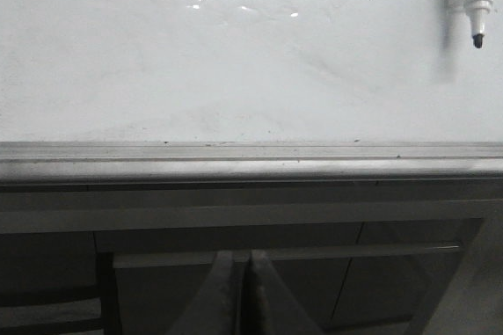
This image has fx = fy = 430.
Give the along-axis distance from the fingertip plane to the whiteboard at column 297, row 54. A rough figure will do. The whiteboard at column 297, row 54 is 15 cm ahead.
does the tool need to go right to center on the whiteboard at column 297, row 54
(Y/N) Y.
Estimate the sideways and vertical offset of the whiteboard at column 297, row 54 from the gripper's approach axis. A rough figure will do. Go 3 cm to the right and 4 cm up.
